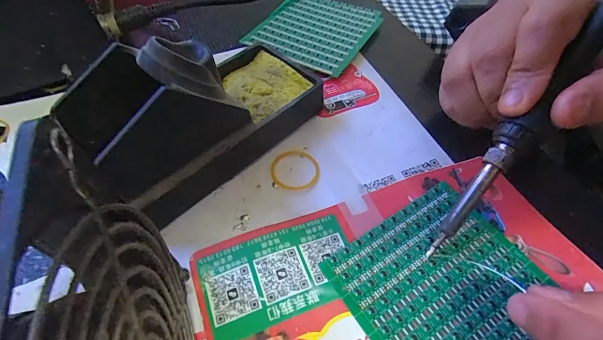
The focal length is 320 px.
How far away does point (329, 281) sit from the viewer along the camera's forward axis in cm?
16.6

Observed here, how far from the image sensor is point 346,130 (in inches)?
9.29

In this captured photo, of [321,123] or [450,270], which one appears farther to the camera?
[321,123]

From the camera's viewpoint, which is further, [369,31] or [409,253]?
[369,31]

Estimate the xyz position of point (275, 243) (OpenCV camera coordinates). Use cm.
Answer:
(-1.5, 4.0, 17.7)

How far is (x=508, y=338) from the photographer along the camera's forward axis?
152 mm

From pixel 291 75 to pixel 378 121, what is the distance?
71 mm

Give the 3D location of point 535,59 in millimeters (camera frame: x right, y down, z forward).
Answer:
(109, -52, 154)

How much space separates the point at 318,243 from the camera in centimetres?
18.0

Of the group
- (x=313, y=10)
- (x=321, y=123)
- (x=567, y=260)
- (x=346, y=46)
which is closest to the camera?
(x=567, y=260)

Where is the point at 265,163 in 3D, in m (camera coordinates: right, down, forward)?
(-0.024, -0.004, 0.215)

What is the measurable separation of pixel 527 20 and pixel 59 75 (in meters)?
0.308

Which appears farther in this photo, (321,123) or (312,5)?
(312,5)

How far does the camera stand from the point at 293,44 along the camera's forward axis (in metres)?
0.281

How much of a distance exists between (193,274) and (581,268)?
0.203 meters

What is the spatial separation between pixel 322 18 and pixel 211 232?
22.8 centimetres

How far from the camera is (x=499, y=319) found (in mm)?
157

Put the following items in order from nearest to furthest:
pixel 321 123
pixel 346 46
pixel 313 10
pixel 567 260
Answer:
pixel 567 260 < pixel 321 123 < pixel 346 46 < pixel 313 10

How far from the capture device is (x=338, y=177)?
0.210 m

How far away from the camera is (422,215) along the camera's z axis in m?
0.188

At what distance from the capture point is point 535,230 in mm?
187

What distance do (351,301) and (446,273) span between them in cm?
5.3

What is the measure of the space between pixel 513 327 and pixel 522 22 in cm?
14.9
